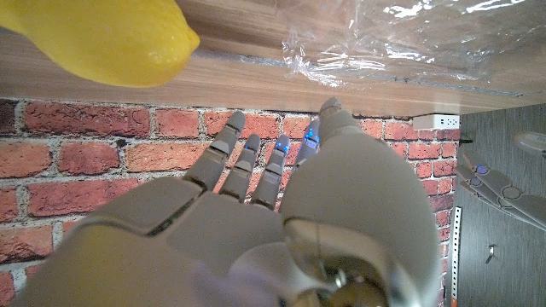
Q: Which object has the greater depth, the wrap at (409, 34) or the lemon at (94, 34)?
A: The wrap, it's more distant.
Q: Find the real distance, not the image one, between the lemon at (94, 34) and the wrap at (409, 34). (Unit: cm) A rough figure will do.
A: Straight line: 23 centimeters.
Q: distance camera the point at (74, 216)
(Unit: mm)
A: Roughly 364 millimeters.
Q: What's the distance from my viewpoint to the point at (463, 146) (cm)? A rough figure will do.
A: 160 centimeters from the camera.
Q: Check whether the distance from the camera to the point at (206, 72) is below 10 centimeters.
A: no
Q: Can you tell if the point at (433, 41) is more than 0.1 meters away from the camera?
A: yes
